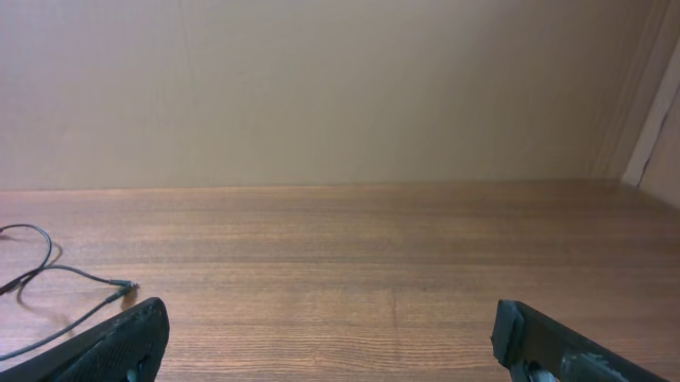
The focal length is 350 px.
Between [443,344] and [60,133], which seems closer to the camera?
[443,344]

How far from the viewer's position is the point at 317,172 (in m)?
0.632

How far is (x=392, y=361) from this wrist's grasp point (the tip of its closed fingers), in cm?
23.7

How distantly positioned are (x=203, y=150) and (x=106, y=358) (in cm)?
58.0

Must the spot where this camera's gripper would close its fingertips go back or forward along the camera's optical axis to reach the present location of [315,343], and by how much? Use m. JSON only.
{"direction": "forward", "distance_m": 0.220}

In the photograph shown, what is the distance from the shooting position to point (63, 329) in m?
0.332

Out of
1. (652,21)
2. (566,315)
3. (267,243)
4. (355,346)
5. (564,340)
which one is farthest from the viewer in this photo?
(652,21)

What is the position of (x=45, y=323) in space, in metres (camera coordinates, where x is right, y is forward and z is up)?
(-0.290, 0.339, -0.133)

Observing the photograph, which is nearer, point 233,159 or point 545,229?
point 545,229

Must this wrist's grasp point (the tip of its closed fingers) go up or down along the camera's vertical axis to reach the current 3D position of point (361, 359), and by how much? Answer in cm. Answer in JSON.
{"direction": "down", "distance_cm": 11.2}

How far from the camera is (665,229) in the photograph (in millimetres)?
483

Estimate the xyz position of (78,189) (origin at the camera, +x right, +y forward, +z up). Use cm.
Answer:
(-48.0, 63.4, 0.1)

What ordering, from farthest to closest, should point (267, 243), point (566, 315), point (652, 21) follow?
point (652, 21)
point (267, 243)
point (566, 315)

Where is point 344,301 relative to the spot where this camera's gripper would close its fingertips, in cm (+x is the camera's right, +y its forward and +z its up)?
(0.9, 26.7, -8.3)

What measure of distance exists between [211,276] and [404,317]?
22.3cm

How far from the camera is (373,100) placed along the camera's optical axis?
0.577m

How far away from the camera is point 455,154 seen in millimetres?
623

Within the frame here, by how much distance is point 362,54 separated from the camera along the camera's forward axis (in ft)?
1.789

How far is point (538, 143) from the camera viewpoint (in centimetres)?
61.7

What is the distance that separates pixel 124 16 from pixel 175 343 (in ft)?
1.573

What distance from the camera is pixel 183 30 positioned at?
523 mm

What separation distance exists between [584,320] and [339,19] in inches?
19.40

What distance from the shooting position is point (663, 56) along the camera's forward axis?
55.6cm

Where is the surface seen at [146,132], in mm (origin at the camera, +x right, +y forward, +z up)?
(-329, 591, 100)

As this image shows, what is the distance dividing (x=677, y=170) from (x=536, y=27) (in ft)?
1.082

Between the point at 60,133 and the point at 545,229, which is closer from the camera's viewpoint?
the point at 545,229

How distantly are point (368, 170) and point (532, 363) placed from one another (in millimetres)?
557
